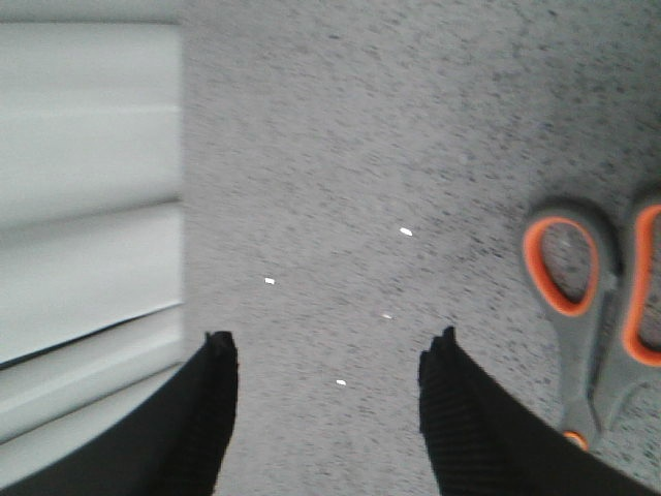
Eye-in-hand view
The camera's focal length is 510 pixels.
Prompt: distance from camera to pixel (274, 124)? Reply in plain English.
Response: 358 mm.

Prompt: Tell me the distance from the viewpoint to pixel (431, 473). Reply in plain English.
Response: Roughly 313 mm from the viewpoint.

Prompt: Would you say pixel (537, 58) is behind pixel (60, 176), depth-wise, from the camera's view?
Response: no

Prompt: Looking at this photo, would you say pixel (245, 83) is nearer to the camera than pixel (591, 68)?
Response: no

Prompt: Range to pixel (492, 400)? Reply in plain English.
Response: It's 86 mm away.

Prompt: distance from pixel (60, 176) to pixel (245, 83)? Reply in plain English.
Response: I get 166 mm.

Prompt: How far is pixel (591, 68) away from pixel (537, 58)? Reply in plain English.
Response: Estimated: 23 mm.

